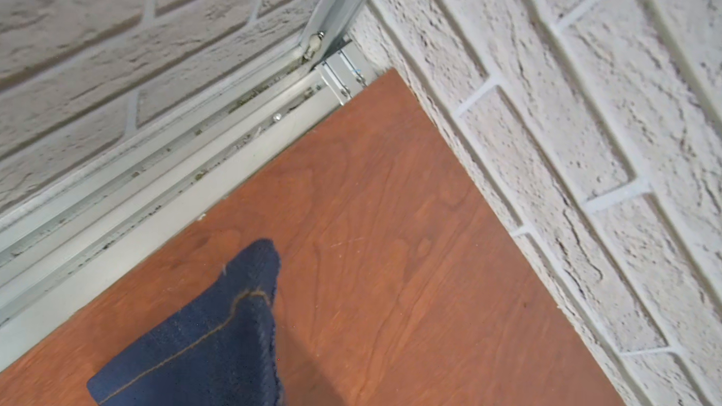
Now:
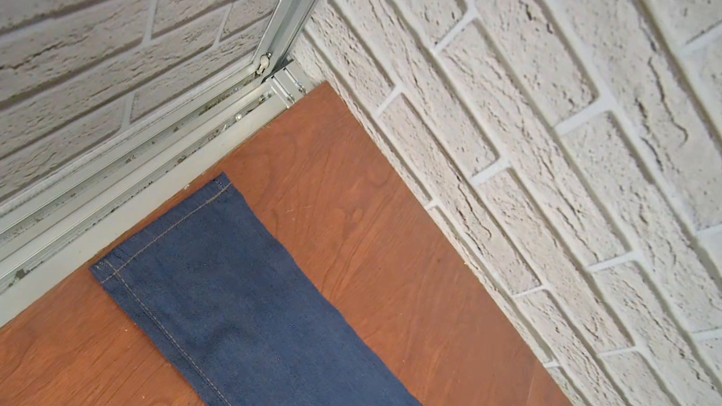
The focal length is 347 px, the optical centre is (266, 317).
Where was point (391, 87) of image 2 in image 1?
[484, 78]
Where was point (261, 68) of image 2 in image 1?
[310, 52]
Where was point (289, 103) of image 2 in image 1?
[344, 98]
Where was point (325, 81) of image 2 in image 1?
[392, 68]
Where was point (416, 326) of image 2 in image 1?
[491, 396]
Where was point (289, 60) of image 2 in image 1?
[347, 40]
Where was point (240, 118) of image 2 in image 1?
[279, 119]
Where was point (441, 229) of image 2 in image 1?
[529, 262]
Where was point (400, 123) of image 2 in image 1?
[490, 125]
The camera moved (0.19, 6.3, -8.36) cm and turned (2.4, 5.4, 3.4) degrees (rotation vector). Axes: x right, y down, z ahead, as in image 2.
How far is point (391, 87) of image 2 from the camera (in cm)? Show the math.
Same point in image 1: (484, 78)
Lens distortion: small, but non-square pixels can throw off triangulation
Depth by eye ≈ 43.7 cm
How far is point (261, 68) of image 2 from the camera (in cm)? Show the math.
Same point in image 1: (310, 52)
Lens distortion: small, but non-square pixels can throw off triangulation
Depth by eye ≈ 46.0 cm
